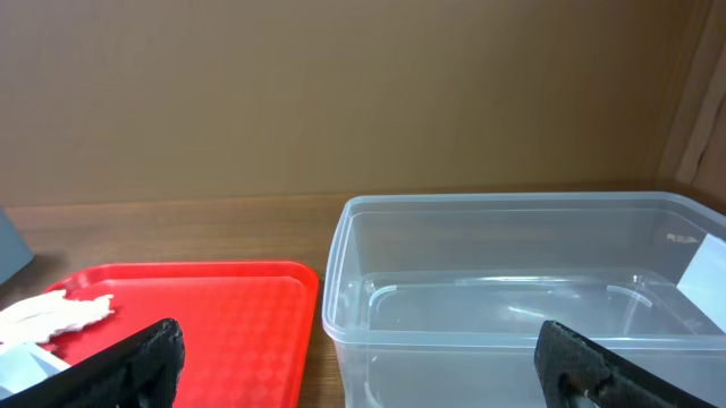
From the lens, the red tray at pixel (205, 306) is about 37.5cm away.
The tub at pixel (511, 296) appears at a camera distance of 37.2cm.
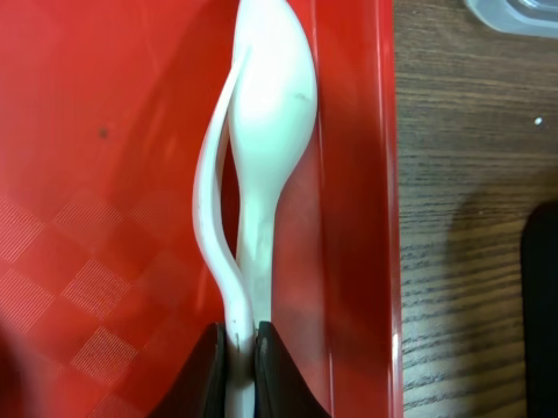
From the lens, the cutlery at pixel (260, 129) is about 9.6cm away.
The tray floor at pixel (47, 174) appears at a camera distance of 8.4cm.
